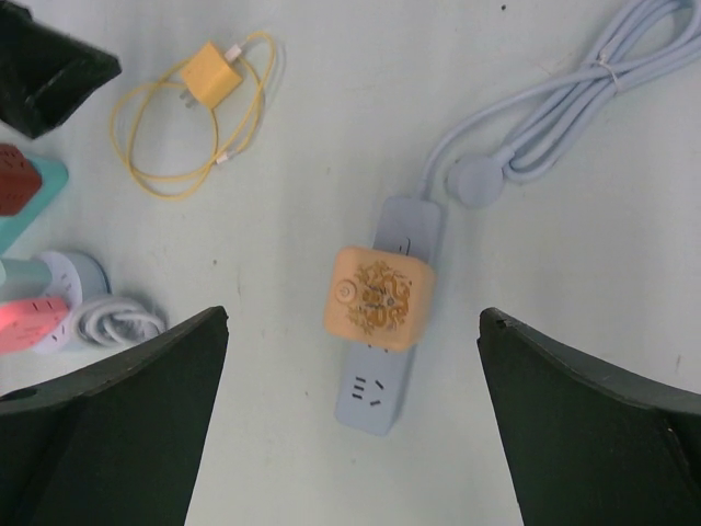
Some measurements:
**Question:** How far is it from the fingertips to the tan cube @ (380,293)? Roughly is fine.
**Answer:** 11 cm

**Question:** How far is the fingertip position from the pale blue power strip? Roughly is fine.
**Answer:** 44 cm

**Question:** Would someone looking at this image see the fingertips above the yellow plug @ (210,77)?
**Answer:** No

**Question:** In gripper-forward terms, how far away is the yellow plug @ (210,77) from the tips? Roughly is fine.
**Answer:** 29 cm

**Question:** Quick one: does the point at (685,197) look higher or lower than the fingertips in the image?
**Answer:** Higher

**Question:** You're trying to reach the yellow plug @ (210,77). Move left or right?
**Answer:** Left

